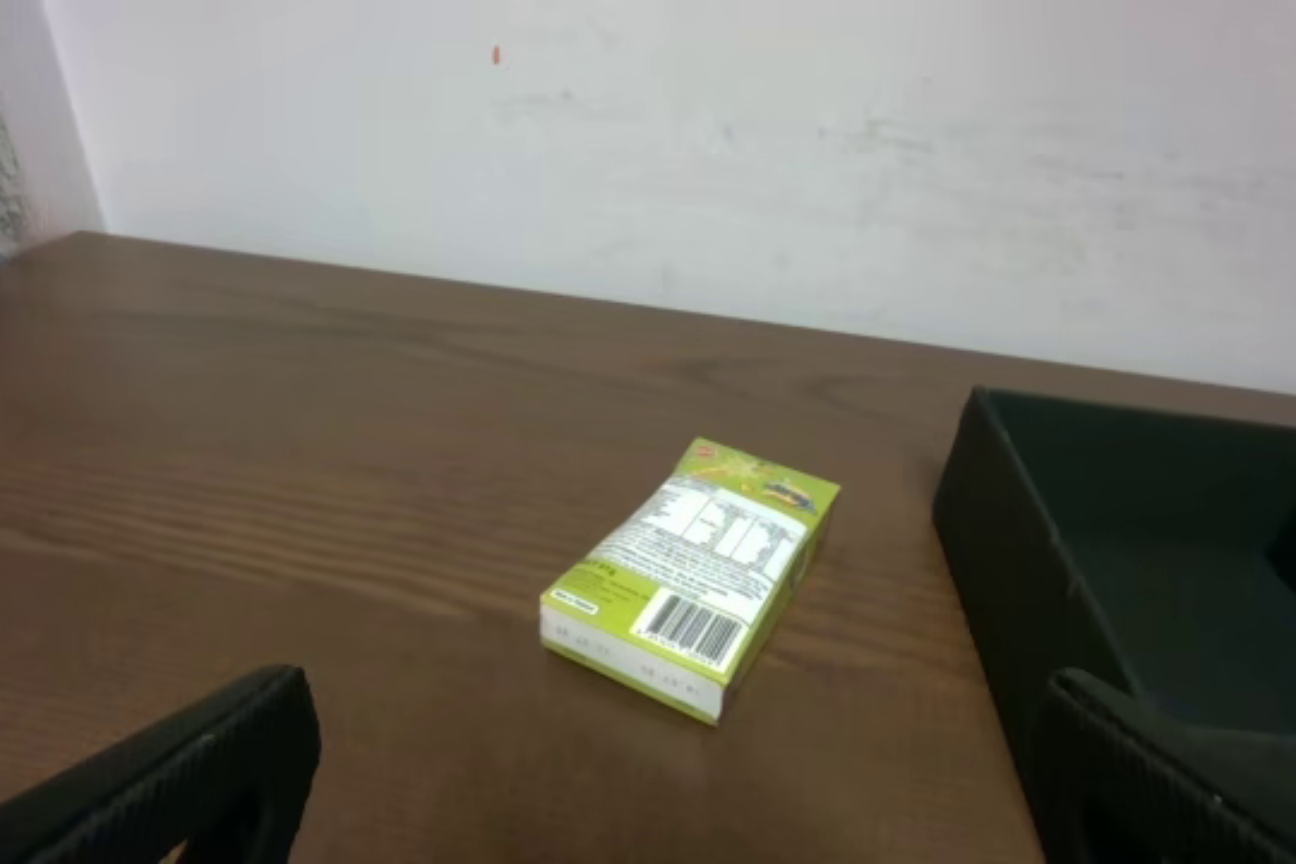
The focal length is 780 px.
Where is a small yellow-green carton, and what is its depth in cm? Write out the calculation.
Pixel: (658, 613)
Edges: (618, 530), (781, 611)
Size in pixels = sqrt((781 - 618)^2 + (611 - 530)^2) = 182 px
Actual size: about 7.4 cm
Depth = focal length * actual size / size in pixels = 780 * 7.4 / 182 = 31.7 cm
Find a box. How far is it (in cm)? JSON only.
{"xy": [1186, 553], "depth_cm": 40.5}
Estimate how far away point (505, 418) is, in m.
0.457
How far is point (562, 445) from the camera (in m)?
0.440
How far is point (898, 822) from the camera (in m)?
0.263
